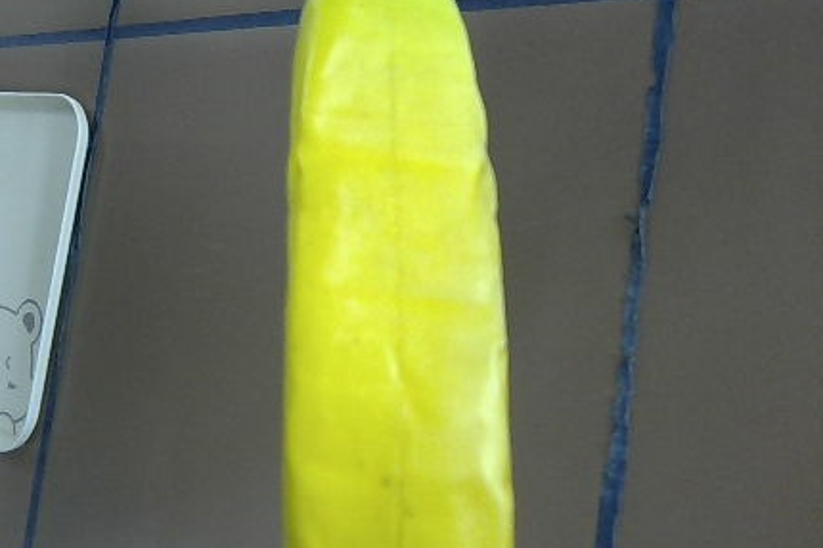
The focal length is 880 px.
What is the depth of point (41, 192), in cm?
67.7
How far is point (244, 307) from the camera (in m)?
0.539
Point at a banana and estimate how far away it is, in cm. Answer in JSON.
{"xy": [399, 451], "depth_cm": 12.1}
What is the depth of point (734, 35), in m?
0.388
